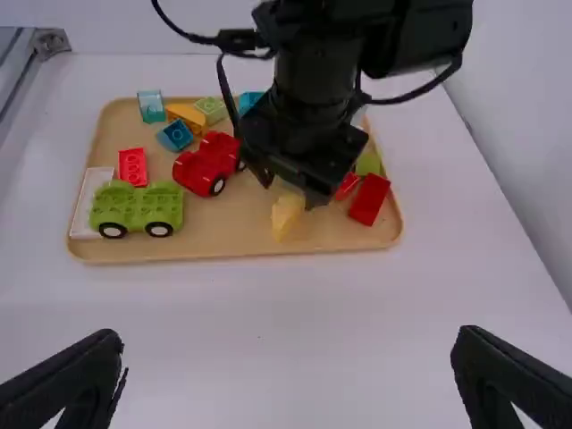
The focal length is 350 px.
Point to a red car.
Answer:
[210,162]

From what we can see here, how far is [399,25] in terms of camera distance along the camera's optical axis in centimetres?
21.0

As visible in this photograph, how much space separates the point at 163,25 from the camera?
564 millimetres

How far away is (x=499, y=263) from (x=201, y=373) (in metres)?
0.36

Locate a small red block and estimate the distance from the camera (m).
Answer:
(132,167), 0.432 m

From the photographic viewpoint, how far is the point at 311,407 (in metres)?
0.31

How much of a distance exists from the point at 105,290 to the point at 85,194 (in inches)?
4.80

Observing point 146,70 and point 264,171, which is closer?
point 264,171

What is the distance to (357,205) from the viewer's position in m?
0.42

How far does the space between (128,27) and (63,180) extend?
29.6 cm

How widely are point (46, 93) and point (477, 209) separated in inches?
25.11

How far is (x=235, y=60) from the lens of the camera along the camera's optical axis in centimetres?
60.6

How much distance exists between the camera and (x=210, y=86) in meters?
0.56

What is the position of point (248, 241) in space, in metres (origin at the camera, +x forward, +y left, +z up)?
(0.398, 0.044, -0.026)

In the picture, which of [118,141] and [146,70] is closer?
[118,141]

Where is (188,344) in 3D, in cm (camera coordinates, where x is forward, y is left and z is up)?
(33.3, 9.4, -12.0)

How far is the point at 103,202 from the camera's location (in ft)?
1.24

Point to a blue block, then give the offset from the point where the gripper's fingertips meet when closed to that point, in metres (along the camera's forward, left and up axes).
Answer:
(174, 135), offset (0.365, 0.149, 0.144)

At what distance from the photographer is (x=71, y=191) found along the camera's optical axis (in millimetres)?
420

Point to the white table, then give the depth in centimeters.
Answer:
[295, 345], 34.1 centimeters

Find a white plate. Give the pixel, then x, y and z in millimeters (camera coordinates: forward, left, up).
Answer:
(83,207), at (393, 230, 12)
